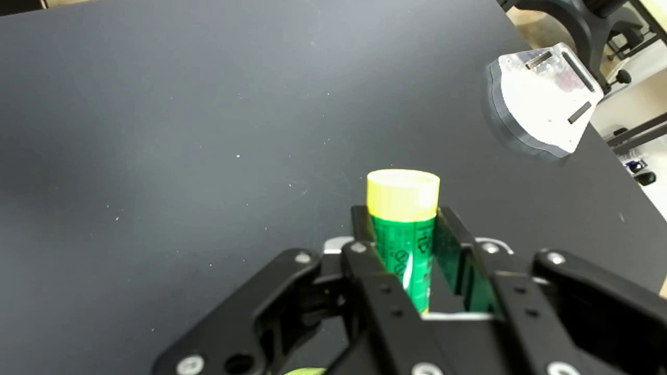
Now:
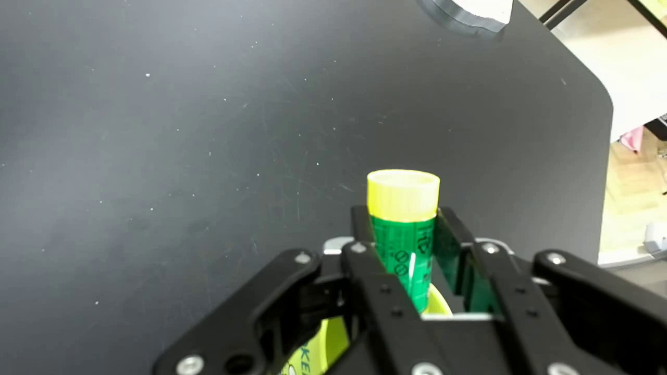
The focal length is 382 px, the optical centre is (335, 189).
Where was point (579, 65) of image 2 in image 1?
[646, 203]
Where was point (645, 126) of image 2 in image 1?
out of view
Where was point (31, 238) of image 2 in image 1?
[124, 269]
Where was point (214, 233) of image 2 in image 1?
hidden
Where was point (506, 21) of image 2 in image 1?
[572, 150]
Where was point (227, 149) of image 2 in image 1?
[280, 227]
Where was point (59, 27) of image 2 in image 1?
[187, 111]
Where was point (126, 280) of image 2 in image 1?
[177, 317]
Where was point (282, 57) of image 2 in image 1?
[346, 155]
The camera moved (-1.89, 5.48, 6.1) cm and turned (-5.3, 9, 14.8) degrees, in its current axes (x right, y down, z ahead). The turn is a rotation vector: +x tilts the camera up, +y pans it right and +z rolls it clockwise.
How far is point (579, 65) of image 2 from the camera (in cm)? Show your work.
In image 1: (646, 203)
Lens distortion: small
Without the rotation = (646, 203) rotated by (5.3, -9, -14.8) degrees = (550, 103)
Parallax in y = 103 − 65 = 38 px
Pixels from centre = 103 − 189 = -86 px
Depth = (focal length × move down − pixels from centre × move ahead) / parallax = (382 × 5.48 − (-86) × 6.1) / 38 = (2093.36 − (-524.6)) / 38 = 2617.96 / 38 = 68.9 cm
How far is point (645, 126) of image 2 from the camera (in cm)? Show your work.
In image 1: out of view, so can't triangulate
Depth by eye ≈ 292.0 cm
